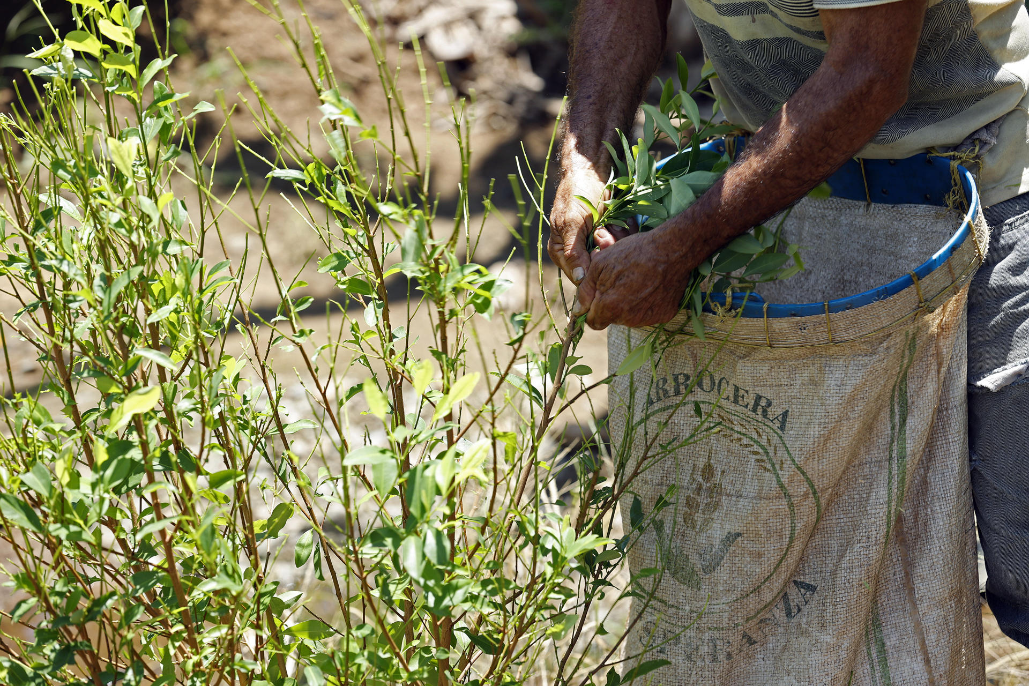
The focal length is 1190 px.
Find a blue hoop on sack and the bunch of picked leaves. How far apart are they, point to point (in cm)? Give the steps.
Blue hoop on sack: at (874, 190), depth: about 153.5 cm
Bunch of picked leaves: at (682, 187), depth: about 130.5 cm
Gap across the image: about 28.2 cm
Depth gap = 153.5 - 130.5 = 23.0 cm
Distance = sqrt(gap across the image^2 + depth gap^2) = sqrt(28.2^2 + 23.0^2) = 36.4 cm
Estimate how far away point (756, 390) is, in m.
1.384
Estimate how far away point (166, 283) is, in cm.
112.6
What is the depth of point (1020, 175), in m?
1.435
